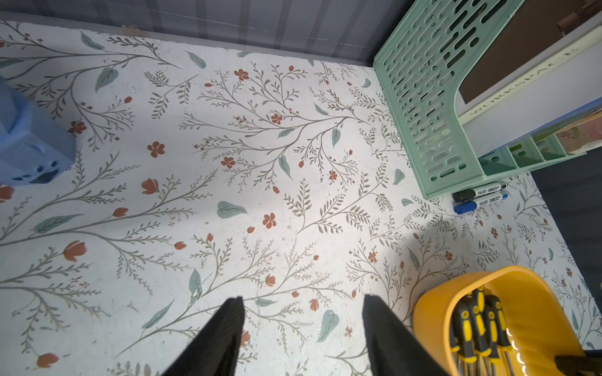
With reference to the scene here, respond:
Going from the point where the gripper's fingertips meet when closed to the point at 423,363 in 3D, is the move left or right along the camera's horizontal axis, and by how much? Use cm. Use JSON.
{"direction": "right", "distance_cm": 3.3}

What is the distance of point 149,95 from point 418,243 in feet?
1.263

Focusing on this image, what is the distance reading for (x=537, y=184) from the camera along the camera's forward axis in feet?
1.525

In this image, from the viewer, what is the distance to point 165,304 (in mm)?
187

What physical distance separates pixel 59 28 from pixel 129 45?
62 millimetres

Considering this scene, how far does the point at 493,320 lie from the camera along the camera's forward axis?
0.267m

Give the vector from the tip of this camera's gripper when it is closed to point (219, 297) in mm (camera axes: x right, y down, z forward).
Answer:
(-78, 48, 107)

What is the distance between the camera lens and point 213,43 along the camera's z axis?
296mm

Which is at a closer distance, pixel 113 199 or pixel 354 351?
pixel 113 199

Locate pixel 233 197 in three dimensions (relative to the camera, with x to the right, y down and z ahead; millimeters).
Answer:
(-74, 10, 235)

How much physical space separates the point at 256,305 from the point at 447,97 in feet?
1.101

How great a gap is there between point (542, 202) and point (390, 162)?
0.385 metres

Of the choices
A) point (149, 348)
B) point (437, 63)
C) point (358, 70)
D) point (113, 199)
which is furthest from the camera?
point (358, 70)

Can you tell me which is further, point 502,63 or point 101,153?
point 502,63

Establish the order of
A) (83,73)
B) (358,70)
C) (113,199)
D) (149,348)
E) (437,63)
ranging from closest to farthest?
(149,348)
(113,199)
(83,73)
(437,63)
(358,70)

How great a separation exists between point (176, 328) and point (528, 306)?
41.1cm

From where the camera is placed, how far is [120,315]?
0.574 ft

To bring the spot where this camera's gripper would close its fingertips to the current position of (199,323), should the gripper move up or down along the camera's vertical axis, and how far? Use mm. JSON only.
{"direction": "down", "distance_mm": 65}

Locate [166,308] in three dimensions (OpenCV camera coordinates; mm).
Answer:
(-118, 100, 187)

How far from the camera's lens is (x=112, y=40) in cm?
24.1

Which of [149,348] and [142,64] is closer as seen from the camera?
[149,348]

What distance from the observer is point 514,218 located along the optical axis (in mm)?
393

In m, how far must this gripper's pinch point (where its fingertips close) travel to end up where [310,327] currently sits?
0.152

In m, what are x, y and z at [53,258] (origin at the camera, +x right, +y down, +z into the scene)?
(-0.202, 0.054, 0.172)

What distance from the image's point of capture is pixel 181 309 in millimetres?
190

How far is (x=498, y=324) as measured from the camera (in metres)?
0.267

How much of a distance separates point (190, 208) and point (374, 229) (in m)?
0.226
